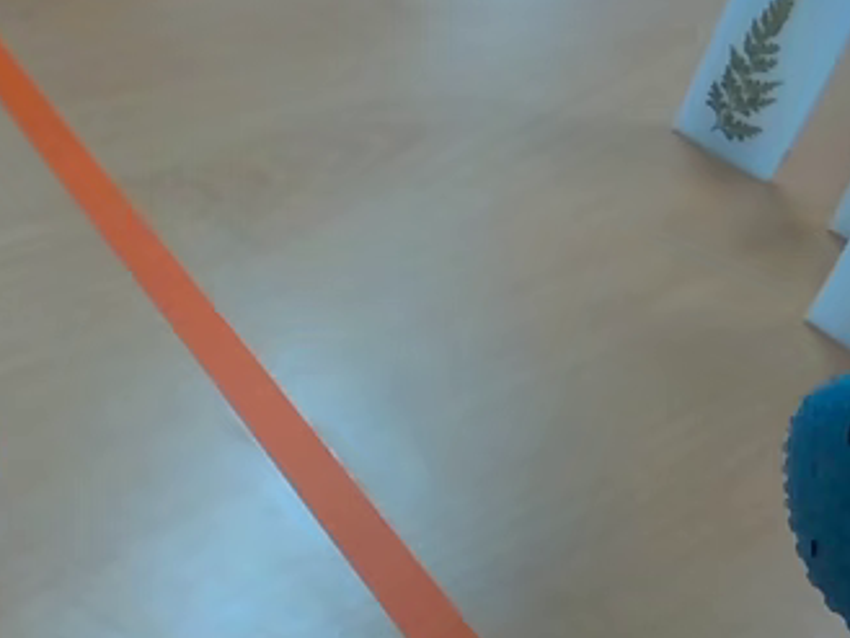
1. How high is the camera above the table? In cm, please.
28.9 centimeters.
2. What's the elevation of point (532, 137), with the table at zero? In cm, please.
0.0 centimeters.
